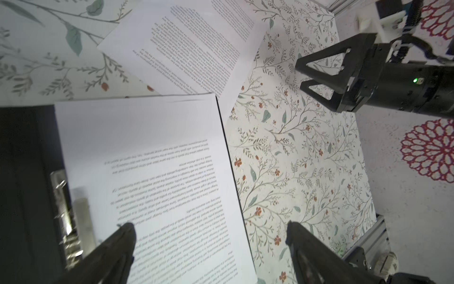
Q1. What distance along the pointing axis separates the jaws from the spine clip @ (x=64, y=208)?
A1. 60 millimeters.

Q2. does the tool need to go right to center on the spine clip @ (x=64, y=208)
True or false?
A2. False.

